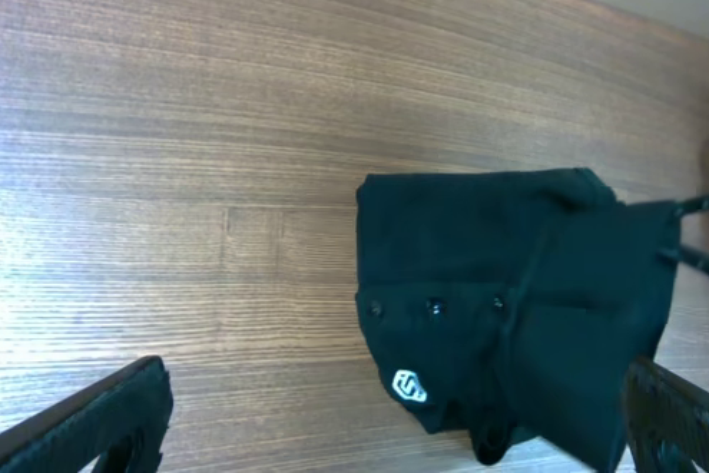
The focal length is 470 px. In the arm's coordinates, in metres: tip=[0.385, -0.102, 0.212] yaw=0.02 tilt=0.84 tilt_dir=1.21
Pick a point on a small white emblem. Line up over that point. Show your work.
Small white emblem: pixel (406, 384)
Going straight down, the gripper lands at: (258, 368)
Gap right in the picture: about 0.099 m
Gap up in the picture: about -0.010 m
Picture right, in the arm's axes = (cos(yaw), sin(yaw)) = (cos(0.02), sin(0.02)) = (1.000, 0.020)
Picture up, in the arm's axes = (-sin(yaw), cos(yaw)) = (-0.020, 1.000)
Move = gap right * picture right + gap up * picture up = 0.099 * (1.000, 0.020) + (-0.010) * (-0.020, 1.000) = (0.099, -0.008) m
Target = tip + move = (0.385, -0.102) + (0.099, -0.008) = (0.484, -0.110) m
Distance to move = sqrt(0.099^2 + (-0.008)^2) = 0.099 m
Already lined up (within 0.02 m)? 0.099 >= 0.02, so no
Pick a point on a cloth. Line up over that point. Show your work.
Cloth: pixel (517, 278)
Going straight down, the gripper lands at: (258, 368)
Gap right in the picture: about 0.162 m
Gap up in the picture: about 0.062 m
Picture right, in the arm's axes = (cos(yaw), sin(yaw)) = (cos(0.02), sin(0.02)) = (1.000, 0.020)
Picture up, in the arm's axes = (-sin(yaw), cos(yaw)) = (-0.020, 1.000)
Move = gap right * picture right + gap up * picture up = 0.162 * (1.000, 0.020) + 0.062 * (-0.020, 1.000) = (0.161, 0.065) m
Target = tip + move = (0.385, -0.102) + (0.161, 0.065) = (0.546, -0.037) m
Distance to move = sqrt(0.161^2 + 0.065^2) = 0.174 m
Already lined up (within 0.02 m)? 0.174 >= 0.02, so no
